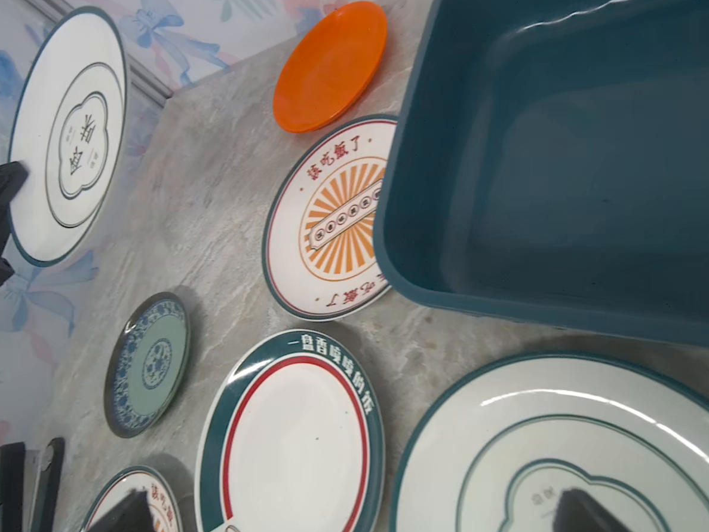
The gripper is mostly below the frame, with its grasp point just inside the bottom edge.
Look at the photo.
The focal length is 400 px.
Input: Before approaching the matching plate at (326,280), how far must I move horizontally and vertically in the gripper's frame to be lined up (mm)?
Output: To line the gripper up with the matching plate at (326,280) in its own frame, it should move 25 mm to the left and 65 mm down.
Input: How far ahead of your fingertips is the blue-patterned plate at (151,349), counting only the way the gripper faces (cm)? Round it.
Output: Roughly 33 cm.
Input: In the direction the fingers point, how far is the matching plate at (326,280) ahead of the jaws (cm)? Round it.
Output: Roughly 26 cm ahead of the tips.
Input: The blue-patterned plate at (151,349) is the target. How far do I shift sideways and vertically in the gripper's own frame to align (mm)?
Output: The gripper should go 237 mm to the left and 184 mm down.
